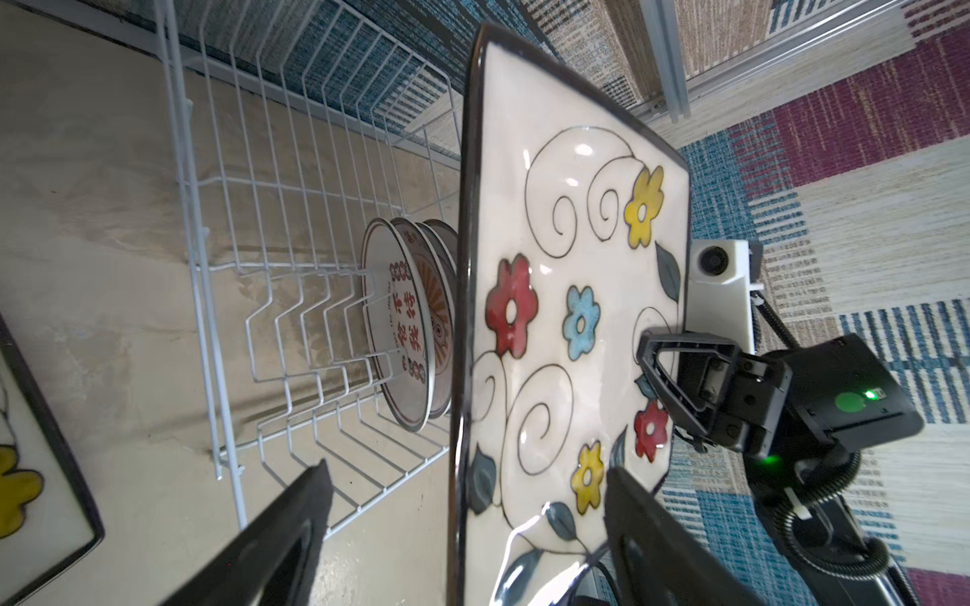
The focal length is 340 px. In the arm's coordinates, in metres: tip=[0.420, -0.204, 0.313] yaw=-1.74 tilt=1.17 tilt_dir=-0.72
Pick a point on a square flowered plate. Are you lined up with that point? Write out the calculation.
Square flowered plate: pixel (566, 314)
Going straight down, the gripper lands at: (173, 471)
Offset right in the picture ≈ 0.054 m
Offset up in the picture ≈ 0.063 m
Picture right, in the arm's axes = (cos(yaw), sin(yaw)) = (cos(-1.74), sin(-1.74)) = (-0.168, -0.986)
Picture up, in the arm's axes = (-sin(yaw), cos(yaw)) = (0.986, -0.168)
Move = offset right × picture right + offset up × picture up = 0.054 × (-0.168, -0.986) + 0.063 × (0.986, -0.168) = (0.053, -0.064) m
New position = tip + move = (0.420, -0.204) + (0.053, -0.064) = (0.473, -0.268) m
Distance to move = √(0.053² + (-0.064)²) = 0.083 m
Lined up (within 0.02 m)? 0.083 ≥ 0.02, so no
